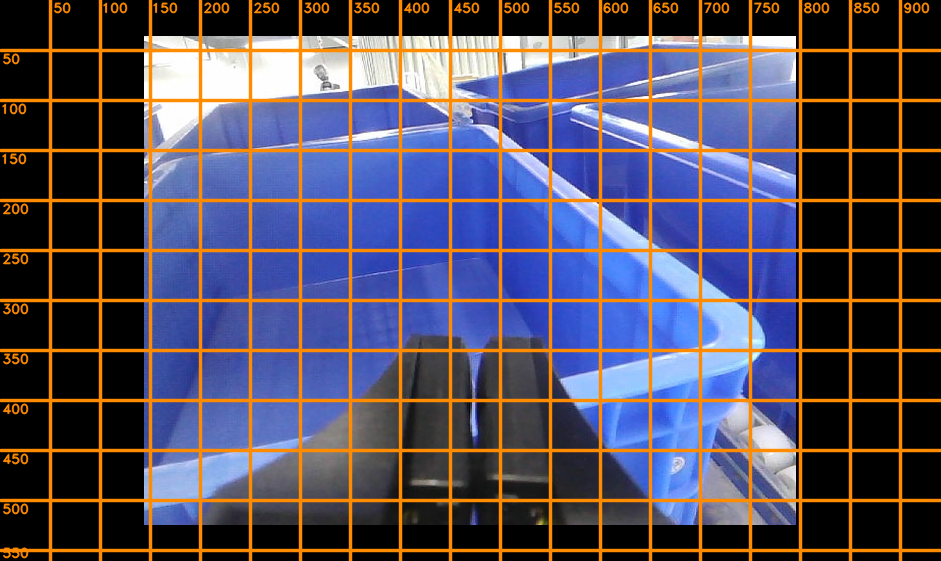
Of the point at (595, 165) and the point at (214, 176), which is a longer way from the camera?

point at (595, 165)

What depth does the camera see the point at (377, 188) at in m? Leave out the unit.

0.540

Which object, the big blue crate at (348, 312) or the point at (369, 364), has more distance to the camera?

big blue crate at (348, 312)

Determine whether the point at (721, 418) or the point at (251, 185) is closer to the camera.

point at (721, 418)

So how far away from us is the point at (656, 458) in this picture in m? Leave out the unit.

0.193

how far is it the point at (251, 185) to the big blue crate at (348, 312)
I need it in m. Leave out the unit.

0.161

